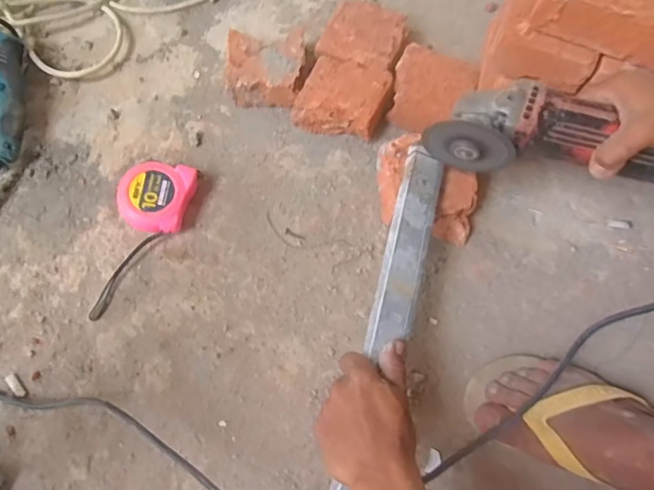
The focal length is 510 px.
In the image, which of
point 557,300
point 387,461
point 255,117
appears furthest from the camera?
point 255,117

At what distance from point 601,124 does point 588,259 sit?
19.5cm

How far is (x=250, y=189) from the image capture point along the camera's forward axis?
64.0cm

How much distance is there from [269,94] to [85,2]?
0.344m

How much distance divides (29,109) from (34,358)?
1.152 ft

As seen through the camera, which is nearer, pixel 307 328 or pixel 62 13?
pixel 307 328

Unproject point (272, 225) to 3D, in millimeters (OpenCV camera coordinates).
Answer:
(-70, -25, 623)

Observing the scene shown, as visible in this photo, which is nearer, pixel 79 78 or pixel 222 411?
pixel 222 411

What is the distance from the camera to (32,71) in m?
0.679

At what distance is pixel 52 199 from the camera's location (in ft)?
1.986

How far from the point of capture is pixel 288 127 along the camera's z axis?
672mm

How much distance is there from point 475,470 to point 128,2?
2.557 ft

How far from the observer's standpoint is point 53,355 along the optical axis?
53.4 cm

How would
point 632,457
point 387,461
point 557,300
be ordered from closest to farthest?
1. point 387,461
2. point 632,457
3. point 557,300

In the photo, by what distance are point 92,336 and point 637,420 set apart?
55.0 centimetres

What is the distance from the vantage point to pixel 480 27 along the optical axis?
2.517 ft

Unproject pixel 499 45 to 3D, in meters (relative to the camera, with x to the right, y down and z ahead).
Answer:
(0.181, -0.215, 0.572)

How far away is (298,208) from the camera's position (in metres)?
0.630

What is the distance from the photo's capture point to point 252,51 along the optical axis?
65.4 centimetres

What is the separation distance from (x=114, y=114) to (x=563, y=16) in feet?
1.746

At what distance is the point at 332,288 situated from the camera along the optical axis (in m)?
0.596

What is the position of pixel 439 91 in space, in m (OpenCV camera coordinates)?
(0.136, -0.191, 0.652)

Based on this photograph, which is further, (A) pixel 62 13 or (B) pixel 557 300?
(A) pixel 62 13
